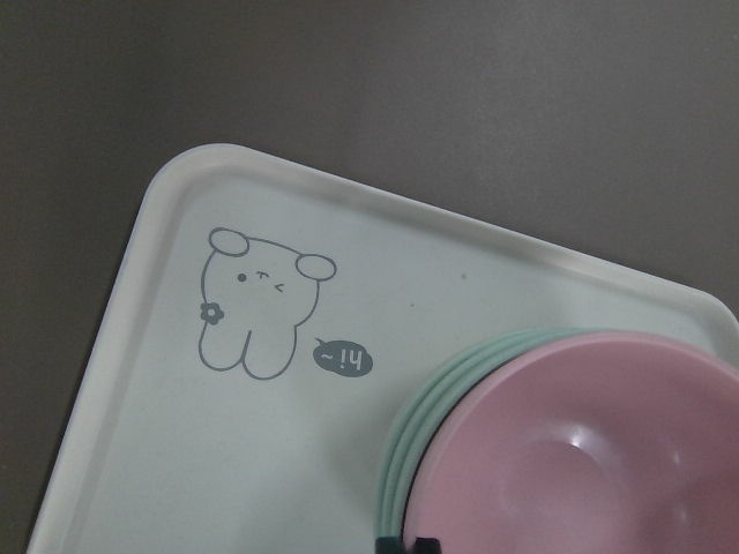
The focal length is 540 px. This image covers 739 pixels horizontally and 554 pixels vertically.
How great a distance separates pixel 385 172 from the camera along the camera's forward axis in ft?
0.862

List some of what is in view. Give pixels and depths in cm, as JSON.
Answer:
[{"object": "pink bowl", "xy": [576, 461], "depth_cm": 21.8}]

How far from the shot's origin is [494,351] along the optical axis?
234 millimetres

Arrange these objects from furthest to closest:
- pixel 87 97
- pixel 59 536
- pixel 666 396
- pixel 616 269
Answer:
pixel 616 269
pixel 87 97
pixel 59 536
pixel 666 396

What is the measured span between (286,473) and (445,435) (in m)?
0.095

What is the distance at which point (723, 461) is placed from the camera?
0.636ft

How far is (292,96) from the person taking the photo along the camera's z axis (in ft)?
0.846

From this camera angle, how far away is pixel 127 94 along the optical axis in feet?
0.799

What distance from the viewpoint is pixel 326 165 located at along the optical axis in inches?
10.14

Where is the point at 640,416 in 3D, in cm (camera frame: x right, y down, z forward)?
(10.2, 5.1, 20.2)

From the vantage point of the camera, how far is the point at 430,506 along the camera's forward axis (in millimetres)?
191

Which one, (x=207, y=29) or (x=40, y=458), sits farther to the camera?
(x=207, y=29)

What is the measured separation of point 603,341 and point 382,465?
111mm

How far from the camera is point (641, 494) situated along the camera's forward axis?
0.213 meters

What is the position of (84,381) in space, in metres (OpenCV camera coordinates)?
(-0.117, 0.041, 0.219)

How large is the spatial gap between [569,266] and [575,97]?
0.092 m

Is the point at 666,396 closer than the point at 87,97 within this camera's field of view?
Yes

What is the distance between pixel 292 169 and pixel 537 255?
0.417 ft
